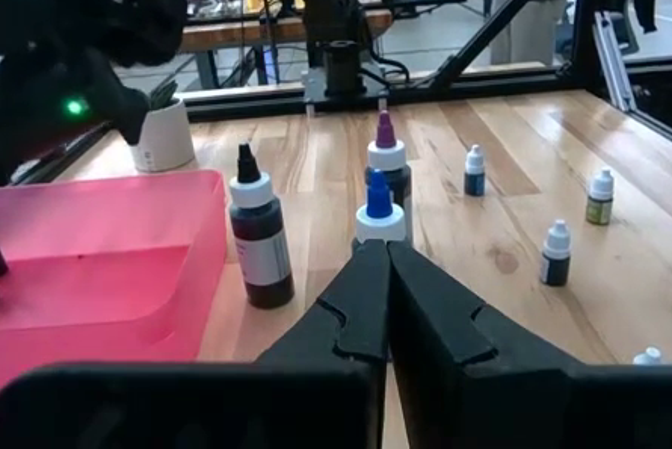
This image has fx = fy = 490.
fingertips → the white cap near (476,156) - 372 mm
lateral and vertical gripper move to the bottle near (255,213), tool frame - 72 mm to the left / 74 mm down
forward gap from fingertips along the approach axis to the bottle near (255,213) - 198 mm
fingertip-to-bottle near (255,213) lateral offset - 72 mm to the left
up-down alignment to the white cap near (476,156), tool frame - 80 mm down
